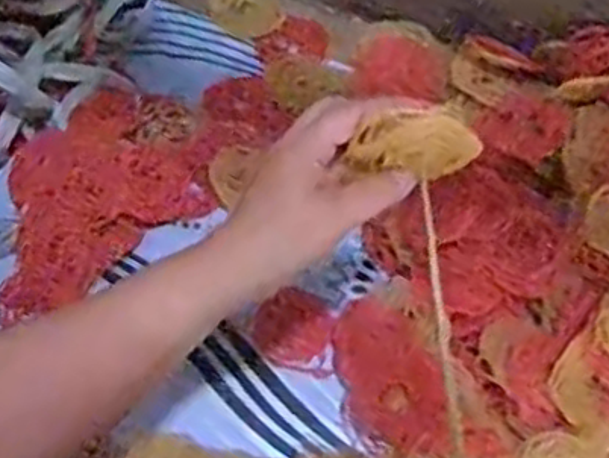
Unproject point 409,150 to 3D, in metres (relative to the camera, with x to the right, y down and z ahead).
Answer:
(0.054, -0.041, 0.495)

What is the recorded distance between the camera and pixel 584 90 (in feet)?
2.436

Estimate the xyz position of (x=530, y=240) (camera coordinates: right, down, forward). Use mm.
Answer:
(160, 8, 692)

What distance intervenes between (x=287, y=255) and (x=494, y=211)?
0.271 metres

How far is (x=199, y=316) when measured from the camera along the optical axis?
474 millimetres

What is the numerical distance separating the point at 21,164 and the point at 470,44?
38.0 centimetres

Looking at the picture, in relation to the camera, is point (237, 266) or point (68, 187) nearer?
point (237, 266)

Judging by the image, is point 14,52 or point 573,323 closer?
point 573,323

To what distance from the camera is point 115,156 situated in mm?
735

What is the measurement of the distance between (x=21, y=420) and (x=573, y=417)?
0.375 m

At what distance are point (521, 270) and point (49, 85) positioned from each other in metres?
0.395

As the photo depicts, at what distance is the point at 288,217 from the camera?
0.475 metres

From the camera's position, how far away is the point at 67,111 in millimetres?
748

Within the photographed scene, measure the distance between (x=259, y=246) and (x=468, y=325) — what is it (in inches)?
9.82

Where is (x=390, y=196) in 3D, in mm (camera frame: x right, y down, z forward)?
(44, -17, 499)

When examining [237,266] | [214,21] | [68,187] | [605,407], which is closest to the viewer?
[237,266]

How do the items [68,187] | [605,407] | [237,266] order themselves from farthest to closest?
[68,187], [605,407], [237,266]

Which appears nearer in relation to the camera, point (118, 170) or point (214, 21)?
point (118, 170)

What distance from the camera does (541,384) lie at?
653mm

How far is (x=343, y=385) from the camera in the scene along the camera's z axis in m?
0.677

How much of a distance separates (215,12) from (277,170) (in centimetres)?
38.3

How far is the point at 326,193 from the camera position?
484 millimetres

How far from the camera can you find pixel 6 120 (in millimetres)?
728
